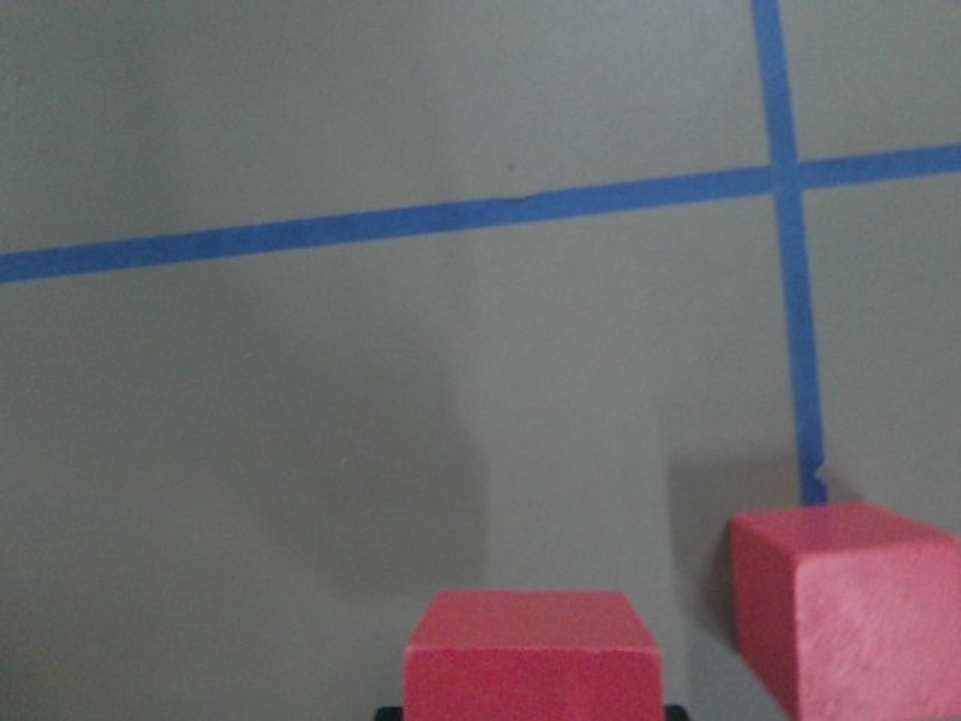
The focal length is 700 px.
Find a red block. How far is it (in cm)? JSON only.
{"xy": [491, 654], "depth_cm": 13.7}
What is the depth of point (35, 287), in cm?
24.8
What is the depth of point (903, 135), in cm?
25.3
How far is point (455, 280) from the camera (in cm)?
25.2
